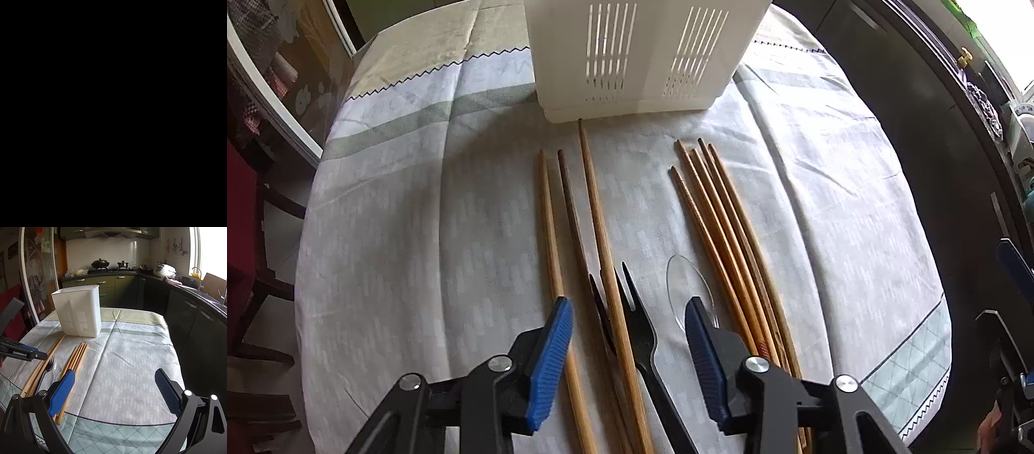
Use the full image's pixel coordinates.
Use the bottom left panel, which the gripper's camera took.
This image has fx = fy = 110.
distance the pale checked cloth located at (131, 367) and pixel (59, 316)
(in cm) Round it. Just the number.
27
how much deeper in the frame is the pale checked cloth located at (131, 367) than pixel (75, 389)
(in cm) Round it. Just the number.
5
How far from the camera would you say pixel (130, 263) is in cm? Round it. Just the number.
180
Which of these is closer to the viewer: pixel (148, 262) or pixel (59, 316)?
pixel (59, 316)
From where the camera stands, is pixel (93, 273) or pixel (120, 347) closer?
pixel (120, 347)
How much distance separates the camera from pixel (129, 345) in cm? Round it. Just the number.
32
